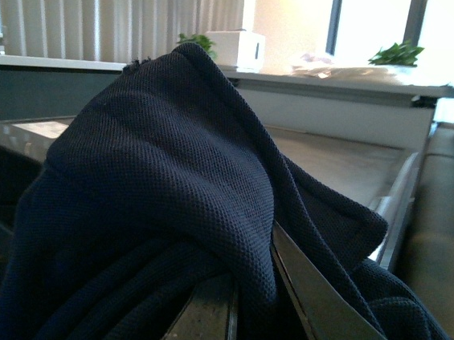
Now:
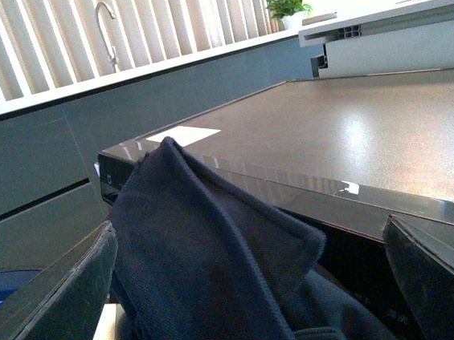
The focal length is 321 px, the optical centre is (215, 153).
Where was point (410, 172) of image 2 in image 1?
hidden
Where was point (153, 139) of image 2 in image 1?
[22, 127]
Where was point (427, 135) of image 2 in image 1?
hidden
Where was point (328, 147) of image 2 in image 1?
hidden
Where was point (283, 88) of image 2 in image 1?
hidden
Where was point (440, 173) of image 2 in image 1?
hidden
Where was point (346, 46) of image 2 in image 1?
hidden
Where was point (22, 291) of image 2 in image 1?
on the gripper
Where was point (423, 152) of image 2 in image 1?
hidden
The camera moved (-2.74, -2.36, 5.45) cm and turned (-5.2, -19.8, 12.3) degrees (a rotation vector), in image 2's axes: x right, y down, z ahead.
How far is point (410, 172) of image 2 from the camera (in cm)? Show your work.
Match in image 1: hidden, so can't triangulate
Depth ≈ 25.2 cm
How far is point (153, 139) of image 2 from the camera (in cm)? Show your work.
Match in image 1: (22, 127)
Lens distortion: small
Without the rotation = (22, 127) rotated by (5.2, 19.8, -12.3) degrees = (146, 128)
Parallax in y = 128 - 139 = -11 px
Pixels from centre = 128 - 153 = -25 px
Depth = (focal length * move down - pixels from centre * move ahead) / parallax = (321 * (-2.36) - (-25) * 5.45) / (-11) = (-757.56 - (-136.25)) / (-11) = -621.31 / (-11) = 56.5 cm
